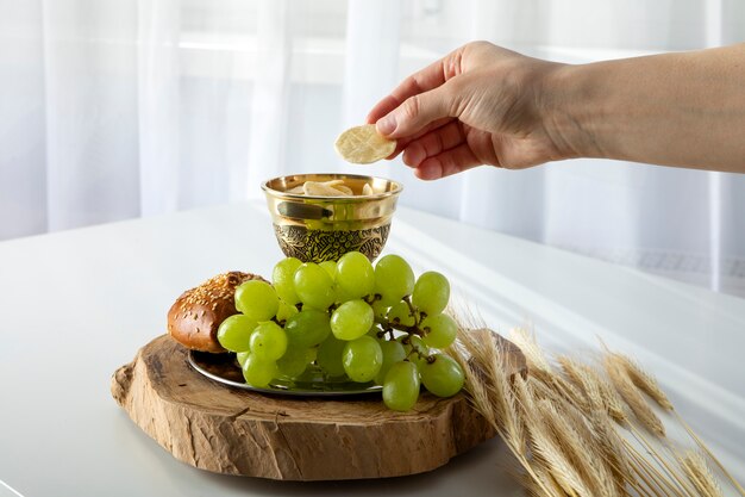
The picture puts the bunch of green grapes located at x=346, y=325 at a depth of 96.7 cm.
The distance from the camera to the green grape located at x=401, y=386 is 96.1 cm.
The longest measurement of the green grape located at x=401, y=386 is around 3.2 cm.
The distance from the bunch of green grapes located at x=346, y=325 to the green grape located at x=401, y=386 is 5.3 cm.
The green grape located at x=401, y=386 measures 2.3 cm across.
